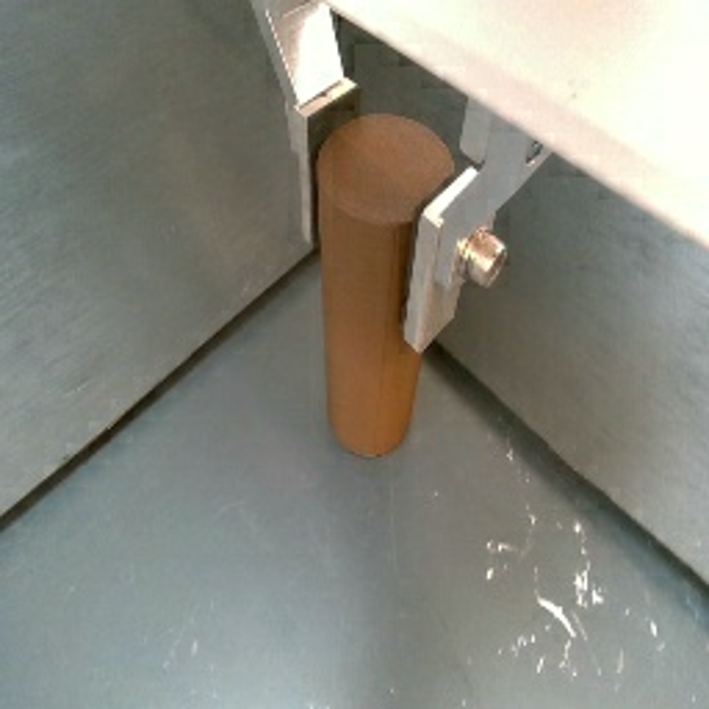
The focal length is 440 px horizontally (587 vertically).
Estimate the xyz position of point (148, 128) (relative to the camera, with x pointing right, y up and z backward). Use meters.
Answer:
(-0.094, 0.082, -0.205)

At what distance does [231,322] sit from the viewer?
0.238 m

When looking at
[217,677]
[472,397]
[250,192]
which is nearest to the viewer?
[217,677]

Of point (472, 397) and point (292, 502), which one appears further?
point (472, 397)

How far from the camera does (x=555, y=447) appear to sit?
18.3cm

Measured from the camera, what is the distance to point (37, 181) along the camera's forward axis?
0.602 feet

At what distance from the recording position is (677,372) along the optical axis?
0.161 m

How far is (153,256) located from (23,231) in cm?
5.1

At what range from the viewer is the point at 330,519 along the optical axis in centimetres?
18.2

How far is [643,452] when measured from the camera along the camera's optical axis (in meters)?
0.166

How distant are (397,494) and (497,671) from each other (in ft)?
0.200

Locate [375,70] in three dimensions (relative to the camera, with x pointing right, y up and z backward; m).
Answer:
(0.016, 0.119, -0.239)

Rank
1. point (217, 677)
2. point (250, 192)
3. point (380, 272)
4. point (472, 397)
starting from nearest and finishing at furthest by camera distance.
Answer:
point (380, 272) < point (217, 677) < point (472, 397) < point (250, 192)

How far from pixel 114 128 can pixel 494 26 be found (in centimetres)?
18.7

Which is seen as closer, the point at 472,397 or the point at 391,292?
the point at 391,292

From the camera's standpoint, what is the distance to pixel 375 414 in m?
0.180

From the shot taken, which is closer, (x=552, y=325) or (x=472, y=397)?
(x=552, y=325)

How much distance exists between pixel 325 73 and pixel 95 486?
164mm

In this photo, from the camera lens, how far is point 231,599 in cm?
16.8

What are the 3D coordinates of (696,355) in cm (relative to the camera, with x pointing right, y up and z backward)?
(12.9, 0.0, -15.8)

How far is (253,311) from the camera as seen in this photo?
0.791 ft

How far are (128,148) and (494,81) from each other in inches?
7.32

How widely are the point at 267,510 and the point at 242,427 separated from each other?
0.035m
